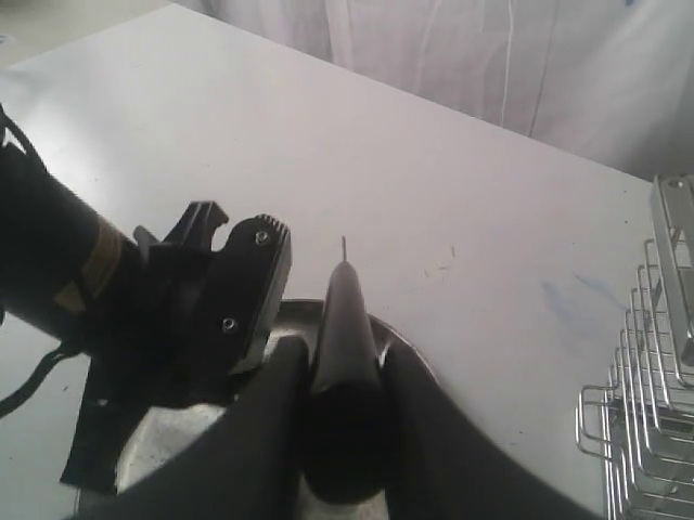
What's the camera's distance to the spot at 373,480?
10 cm
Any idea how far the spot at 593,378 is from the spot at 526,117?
42 cm
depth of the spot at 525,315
45 cm
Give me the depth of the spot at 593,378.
40 cm
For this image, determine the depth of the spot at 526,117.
72 cm
